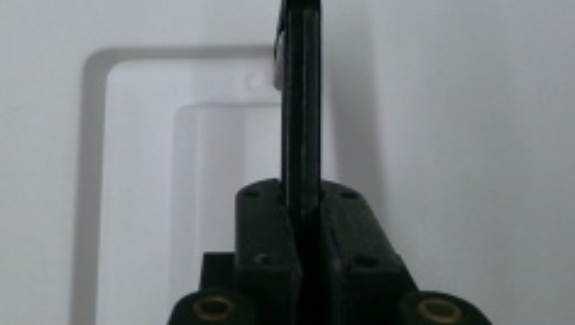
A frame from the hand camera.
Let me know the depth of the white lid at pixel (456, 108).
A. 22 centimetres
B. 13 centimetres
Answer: B. 13 centimetres
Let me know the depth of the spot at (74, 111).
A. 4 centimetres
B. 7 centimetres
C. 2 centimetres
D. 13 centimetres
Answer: D. 13 centimetres
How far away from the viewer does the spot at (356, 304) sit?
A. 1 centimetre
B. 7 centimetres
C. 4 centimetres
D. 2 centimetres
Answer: B. 7 centimetres
